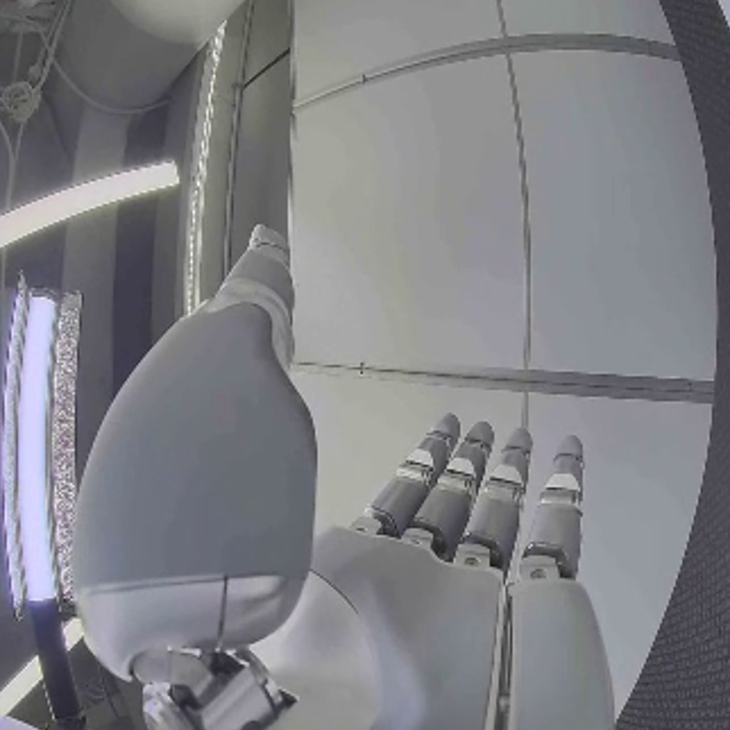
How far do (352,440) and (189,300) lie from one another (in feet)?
3.37

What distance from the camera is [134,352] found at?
1.43 metres

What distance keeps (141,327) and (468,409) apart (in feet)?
5.50

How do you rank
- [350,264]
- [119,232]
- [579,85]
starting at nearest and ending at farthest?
1. [579,85]
2. [350,264]
3. [119,232]

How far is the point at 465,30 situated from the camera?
733mm

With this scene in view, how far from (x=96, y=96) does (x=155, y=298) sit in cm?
106.3

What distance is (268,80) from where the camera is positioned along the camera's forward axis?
4.783 feet

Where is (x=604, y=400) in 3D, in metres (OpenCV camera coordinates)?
(0.619, 0.074, 0.664)

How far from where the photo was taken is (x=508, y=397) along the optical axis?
789mm

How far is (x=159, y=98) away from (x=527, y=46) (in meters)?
2.08

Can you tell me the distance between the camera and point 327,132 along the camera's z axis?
102.0cm

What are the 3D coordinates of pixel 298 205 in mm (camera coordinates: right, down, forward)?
(-254, -496, 1111)

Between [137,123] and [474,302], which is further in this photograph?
[137,123]

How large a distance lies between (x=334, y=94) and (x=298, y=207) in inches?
15.14

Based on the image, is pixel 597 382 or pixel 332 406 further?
pixel 332 406

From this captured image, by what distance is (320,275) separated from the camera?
42.70 inches

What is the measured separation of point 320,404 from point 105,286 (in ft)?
4.68

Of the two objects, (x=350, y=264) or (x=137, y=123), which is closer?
(x=350, y=264)

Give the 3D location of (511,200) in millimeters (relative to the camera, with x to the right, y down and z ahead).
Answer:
(404, -356, 749)

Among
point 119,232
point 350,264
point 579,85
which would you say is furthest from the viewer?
point 119,232

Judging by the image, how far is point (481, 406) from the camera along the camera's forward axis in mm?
828

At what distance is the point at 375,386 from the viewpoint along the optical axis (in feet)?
3.27

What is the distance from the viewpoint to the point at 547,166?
2.256 ft
